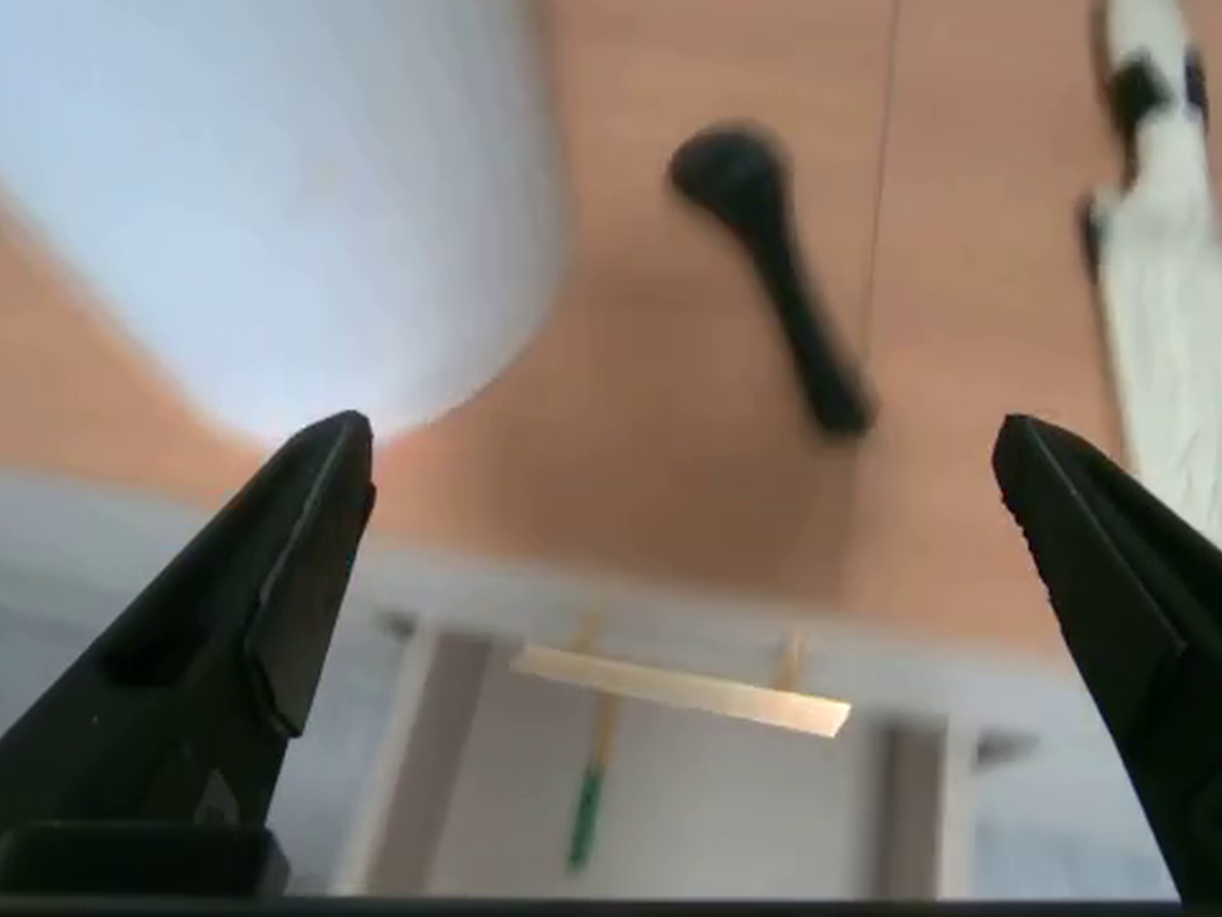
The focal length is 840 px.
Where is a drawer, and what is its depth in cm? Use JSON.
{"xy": [752, 811], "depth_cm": 59.8}
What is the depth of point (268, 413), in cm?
25.9
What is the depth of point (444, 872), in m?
0.593
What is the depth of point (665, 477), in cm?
26.9
